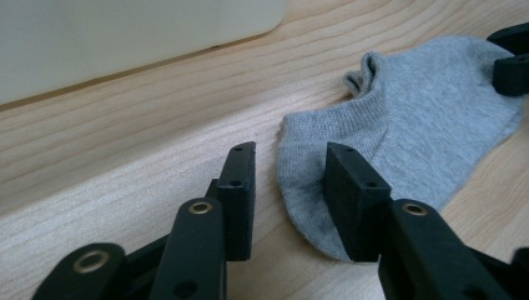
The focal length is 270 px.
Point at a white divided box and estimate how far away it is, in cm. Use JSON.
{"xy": [74, 40], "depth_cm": 9.4}
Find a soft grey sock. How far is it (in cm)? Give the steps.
Pixel: (427, 118)
Edges: (351, 73), (448, 199)
Size in pixels = sqrt((448 - 351)**2 + (199 - 73)**2) = 159 px
Actual size ~ 7.8 cm
Depth = focal length * actual size / size in pixels = 270 * 7.8 / 159 = 13.2 cm
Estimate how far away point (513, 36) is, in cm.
17.7
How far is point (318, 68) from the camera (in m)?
0.153
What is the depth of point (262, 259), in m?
0.099
